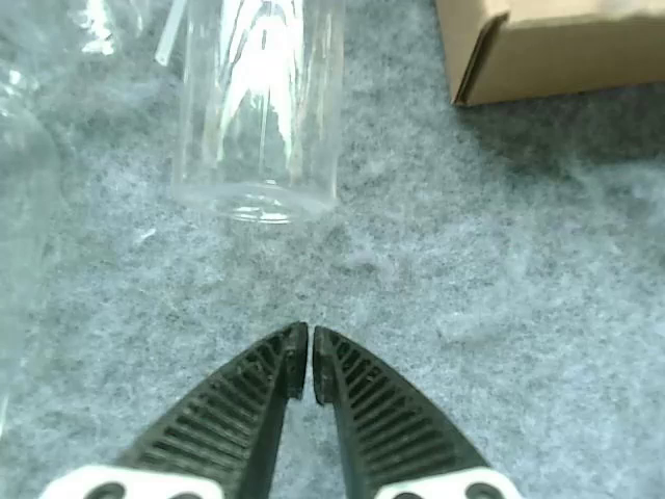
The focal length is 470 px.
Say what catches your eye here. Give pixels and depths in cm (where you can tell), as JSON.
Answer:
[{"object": "cardboard box", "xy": [550, 51], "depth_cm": 11.9}, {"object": "topless bottle", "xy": [262, 114]}, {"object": "table", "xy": [499, 271], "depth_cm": 13.9}]

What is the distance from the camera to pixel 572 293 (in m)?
0.137

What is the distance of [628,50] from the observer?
12.3 centimetres

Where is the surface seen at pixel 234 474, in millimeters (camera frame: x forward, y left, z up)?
(78, 18, -37)

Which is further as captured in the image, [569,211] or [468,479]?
[569,211]

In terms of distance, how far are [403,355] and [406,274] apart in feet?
0.077

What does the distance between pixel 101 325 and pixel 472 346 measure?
0.110 meters

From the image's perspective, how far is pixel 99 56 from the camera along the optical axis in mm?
155

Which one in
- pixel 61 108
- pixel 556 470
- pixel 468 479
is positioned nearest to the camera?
pixel 468 479

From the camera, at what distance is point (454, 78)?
14.0cm

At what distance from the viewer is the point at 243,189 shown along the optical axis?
14.2 cm

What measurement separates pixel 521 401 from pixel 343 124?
0.320ft

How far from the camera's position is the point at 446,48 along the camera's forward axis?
146 millimetres

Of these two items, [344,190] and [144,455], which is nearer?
[144,455]

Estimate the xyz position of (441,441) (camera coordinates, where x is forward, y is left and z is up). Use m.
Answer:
(0.087, -0.018, -0.035)

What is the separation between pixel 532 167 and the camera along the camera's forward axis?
0.144 metres

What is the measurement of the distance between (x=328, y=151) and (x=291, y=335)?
6.1 cm

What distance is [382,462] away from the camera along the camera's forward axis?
0.272ft
